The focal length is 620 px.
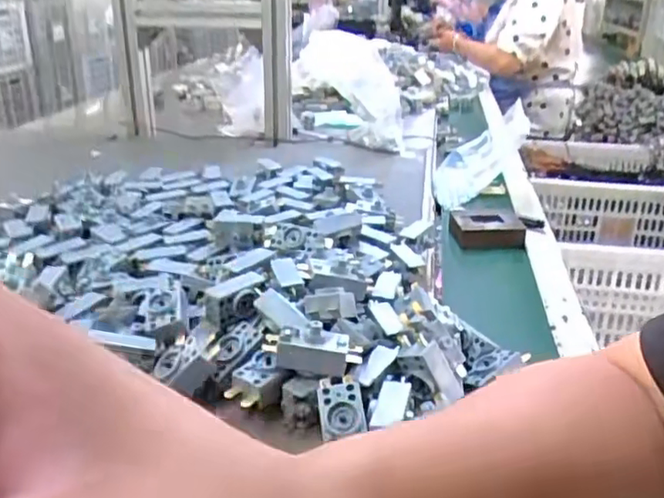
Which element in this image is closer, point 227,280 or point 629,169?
point 227,280

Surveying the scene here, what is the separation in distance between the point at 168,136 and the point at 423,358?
71.0cm

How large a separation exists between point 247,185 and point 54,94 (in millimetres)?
1982

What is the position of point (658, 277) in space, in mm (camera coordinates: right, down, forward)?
(533, 46, 1018)

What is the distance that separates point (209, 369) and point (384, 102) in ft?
2.131

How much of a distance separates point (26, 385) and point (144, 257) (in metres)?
0.505

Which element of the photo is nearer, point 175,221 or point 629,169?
point 175,221

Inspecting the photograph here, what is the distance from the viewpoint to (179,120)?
1.297 metres

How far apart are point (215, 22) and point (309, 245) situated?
0.543 m

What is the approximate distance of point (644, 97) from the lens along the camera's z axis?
2360 mm

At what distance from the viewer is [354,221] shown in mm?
596

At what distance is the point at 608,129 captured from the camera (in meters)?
2.312

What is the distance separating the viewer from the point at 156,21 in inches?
37.37

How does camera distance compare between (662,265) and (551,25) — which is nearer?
(662,265)

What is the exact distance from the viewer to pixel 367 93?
0.985 meters

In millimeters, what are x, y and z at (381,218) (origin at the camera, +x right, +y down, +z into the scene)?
(52, -32, 656)

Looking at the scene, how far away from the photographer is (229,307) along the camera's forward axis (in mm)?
469

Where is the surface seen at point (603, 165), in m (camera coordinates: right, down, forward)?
(0.673, -0.208, 1.531)

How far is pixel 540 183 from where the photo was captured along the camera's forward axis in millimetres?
1339

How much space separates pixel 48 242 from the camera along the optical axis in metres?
0.606

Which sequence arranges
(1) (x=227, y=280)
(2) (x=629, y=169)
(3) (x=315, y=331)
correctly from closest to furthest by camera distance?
(3) (x=315, y=331)
(1) (x=227, y=280)
(2) (x=629, y=169)

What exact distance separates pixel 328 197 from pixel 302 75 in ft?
1.663

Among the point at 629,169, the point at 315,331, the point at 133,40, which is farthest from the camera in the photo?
the point at 629,169
